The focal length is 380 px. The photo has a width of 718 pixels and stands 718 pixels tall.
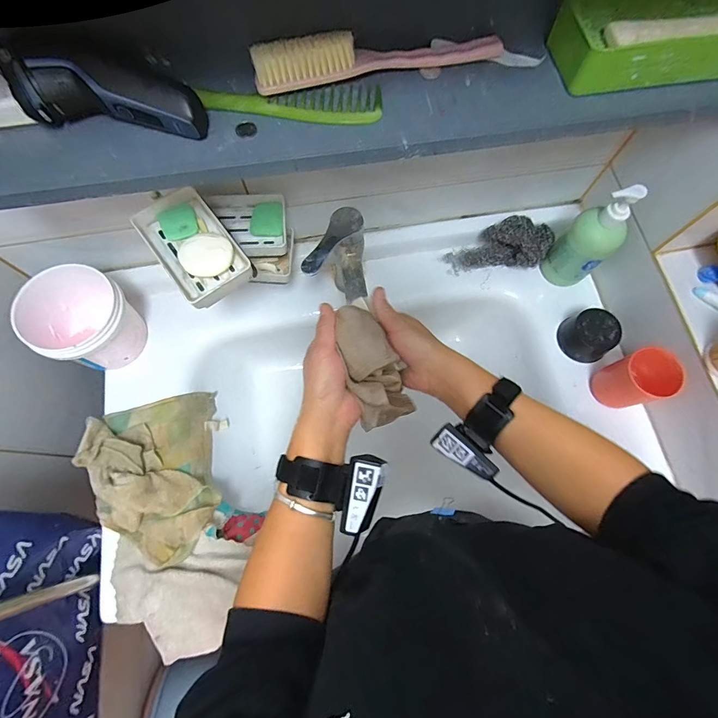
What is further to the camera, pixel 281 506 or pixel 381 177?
pixel 381 177

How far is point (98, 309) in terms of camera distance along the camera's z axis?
60.9 cm

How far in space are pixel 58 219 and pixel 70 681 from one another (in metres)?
0.559

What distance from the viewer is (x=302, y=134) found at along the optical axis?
0.338m

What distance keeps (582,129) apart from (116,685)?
1.081m

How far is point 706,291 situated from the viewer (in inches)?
20.01

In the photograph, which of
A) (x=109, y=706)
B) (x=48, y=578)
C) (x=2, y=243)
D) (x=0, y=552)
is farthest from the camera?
(x=109, y=706)

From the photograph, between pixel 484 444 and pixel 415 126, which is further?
pixel 484 444

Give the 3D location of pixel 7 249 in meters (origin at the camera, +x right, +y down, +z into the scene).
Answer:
(-0.488, -0.153, 0.531)

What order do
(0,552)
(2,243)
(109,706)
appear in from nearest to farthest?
(0,552) → (2,243) → (109,706)

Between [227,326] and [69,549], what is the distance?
14.25 inches

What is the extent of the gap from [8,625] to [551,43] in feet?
2.634

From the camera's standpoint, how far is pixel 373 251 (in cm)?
64.6

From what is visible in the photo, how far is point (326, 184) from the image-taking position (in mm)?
534

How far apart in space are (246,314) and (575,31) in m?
0.524

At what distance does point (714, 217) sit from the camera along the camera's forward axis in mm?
477

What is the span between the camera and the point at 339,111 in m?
0.343

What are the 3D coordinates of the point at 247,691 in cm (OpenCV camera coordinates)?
(-7.2, 21.2, 24.4)

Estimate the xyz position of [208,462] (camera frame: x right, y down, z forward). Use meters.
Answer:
(-0.233, 0.160, 0.593)

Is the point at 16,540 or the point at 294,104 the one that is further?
the point at 16,540

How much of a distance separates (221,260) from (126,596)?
44.7 cm

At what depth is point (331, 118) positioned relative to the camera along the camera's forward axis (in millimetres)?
340

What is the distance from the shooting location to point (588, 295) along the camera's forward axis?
0.649 metres
